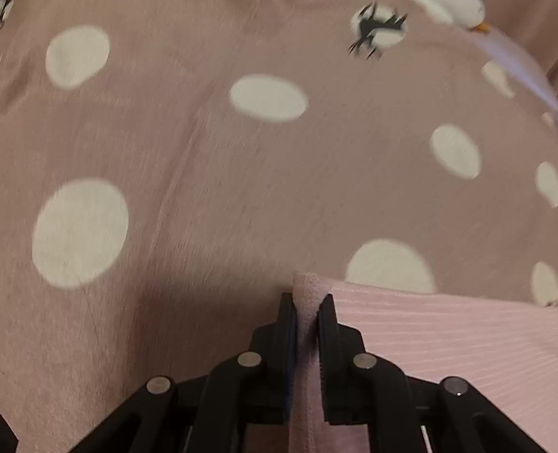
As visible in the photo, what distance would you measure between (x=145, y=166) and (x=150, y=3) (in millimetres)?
199

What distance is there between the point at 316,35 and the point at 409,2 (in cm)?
18.3

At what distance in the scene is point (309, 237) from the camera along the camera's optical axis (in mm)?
174

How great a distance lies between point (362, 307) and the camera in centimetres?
14.3

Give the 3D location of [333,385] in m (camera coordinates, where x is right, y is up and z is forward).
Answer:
(0.014, -0.043, 0.070)

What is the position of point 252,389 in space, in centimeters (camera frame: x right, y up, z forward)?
(-0.8, -4.4, 7.1)

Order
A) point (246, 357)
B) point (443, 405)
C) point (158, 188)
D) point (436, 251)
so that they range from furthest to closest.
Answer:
point (436, 251) → point (158, 188) → point (246, 357) → point (443, 405)

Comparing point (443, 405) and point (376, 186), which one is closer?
point (443, 405)

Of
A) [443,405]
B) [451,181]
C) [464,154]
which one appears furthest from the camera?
[464,154]

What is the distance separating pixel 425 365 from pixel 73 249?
0.674 feet

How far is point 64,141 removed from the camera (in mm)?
167

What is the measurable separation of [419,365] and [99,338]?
0.17 meters

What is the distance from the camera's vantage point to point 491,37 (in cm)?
60.9

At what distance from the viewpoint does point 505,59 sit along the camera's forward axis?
0.52 m

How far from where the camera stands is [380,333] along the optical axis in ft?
0.46

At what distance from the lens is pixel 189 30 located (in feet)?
0.77

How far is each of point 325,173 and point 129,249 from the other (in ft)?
0.45

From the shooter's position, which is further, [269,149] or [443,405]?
[269,149]

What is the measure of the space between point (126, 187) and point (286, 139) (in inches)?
4.69

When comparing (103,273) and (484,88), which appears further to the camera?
(484,88)

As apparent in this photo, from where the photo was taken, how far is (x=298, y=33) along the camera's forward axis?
27.0cm

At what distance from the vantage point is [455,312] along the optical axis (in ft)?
0.52

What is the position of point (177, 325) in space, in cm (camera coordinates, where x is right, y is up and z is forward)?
(-5.0, -4.7, 13.0)
